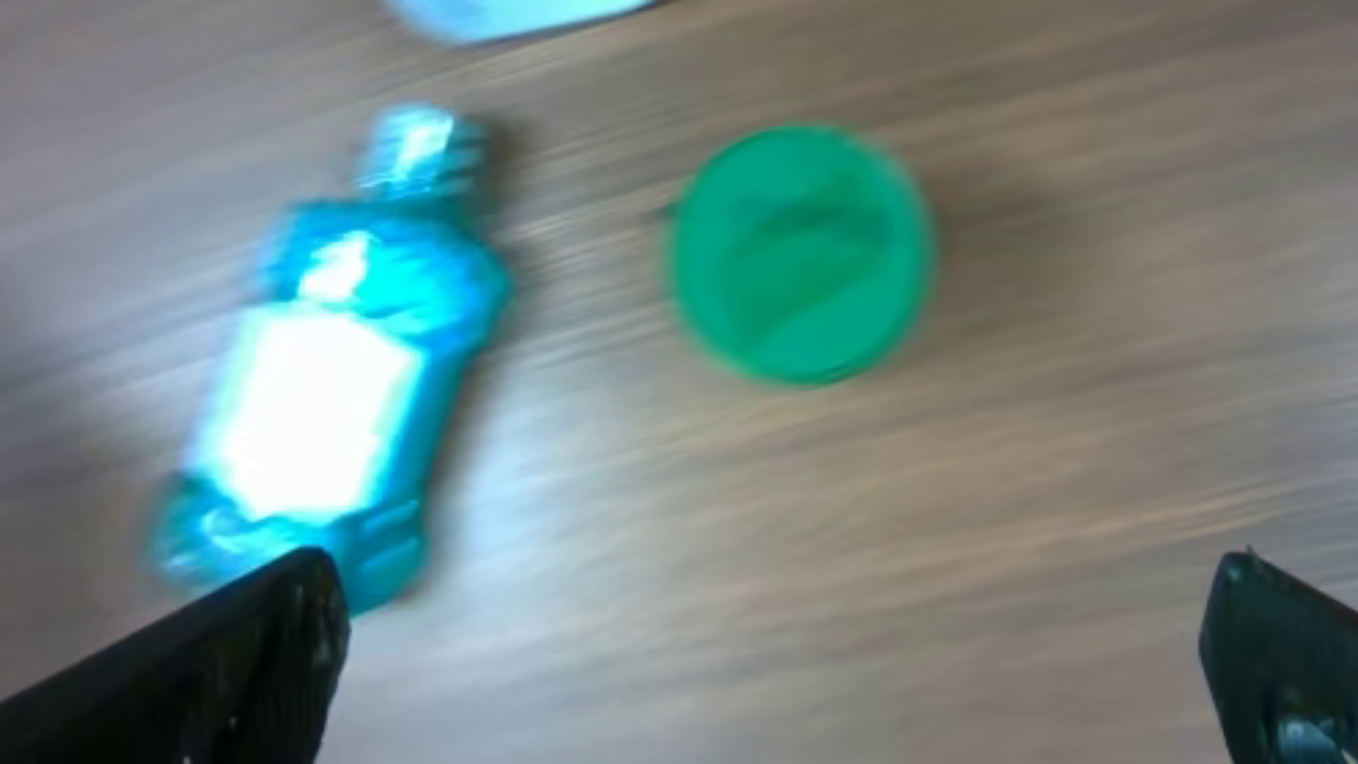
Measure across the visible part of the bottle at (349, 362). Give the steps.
Physical size ≈ 7.3 cm
Edge pixels: (246, 319), (448, 404)
Size in pixels = √((448 - 246)² + (404 - 319)²) = 219 px
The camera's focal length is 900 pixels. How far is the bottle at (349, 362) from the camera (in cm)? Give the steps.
Depth = focal length · physical size / size in pixels = 900 · 7.3 / 219 = 30.0 cm
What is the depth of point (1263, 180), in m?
0.289
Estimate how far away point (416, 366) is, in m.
0.291
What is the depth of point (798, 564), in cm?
29.2
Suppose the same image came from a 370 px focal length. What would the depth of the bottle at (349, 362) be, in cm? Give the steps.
Depth = focal length · physical size / size in pixels = 370 · 7.3 / 219 = 12.3 cm
